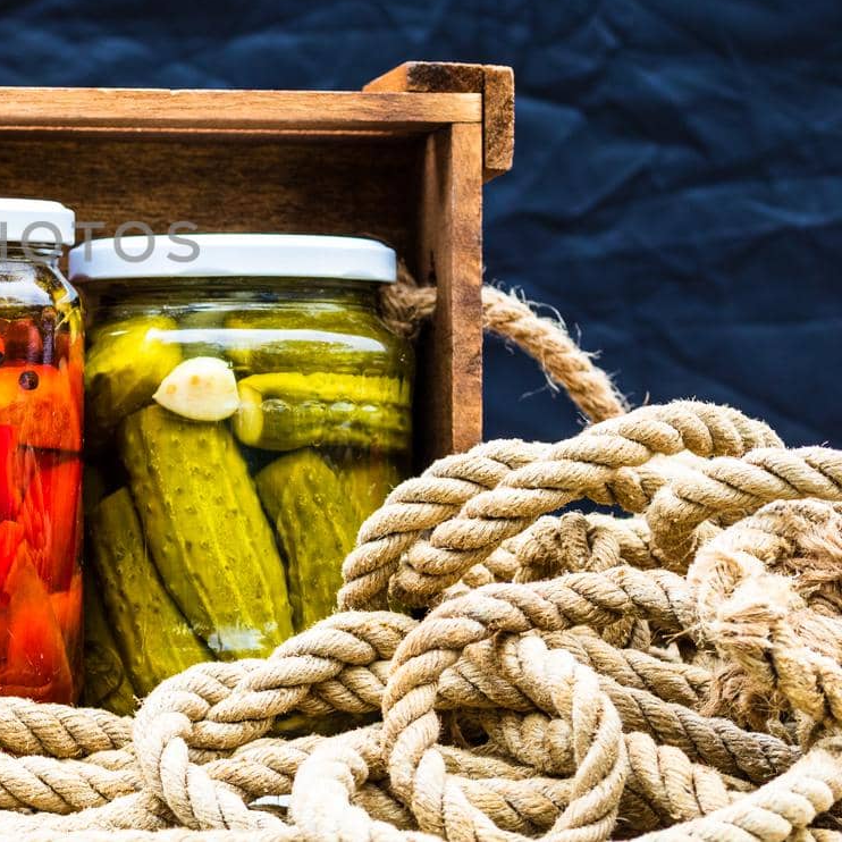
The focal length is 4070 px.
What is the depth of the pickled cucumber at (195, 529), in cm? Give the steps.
Endpoints: (157, 405), (255, 654)
Real size: about 6.7 cm
Size in pixels = sqrt((255 - 157)^2 + (654 - 405)^2) = 268 px
Depth = focal length * real size / size in pixels = 4070 * 6.7 / 268 = 101.8 cm
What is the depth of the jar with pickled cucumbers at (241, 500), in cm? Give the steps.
Endpoints: (127, 236), (127, 710)
Real size: about 12.0 cm
Size in pixels = 710 - 236 = 474 px
Depth = focal length * real size / size in pixels = 4070 * 12.0 / 474 = 103.0 cm
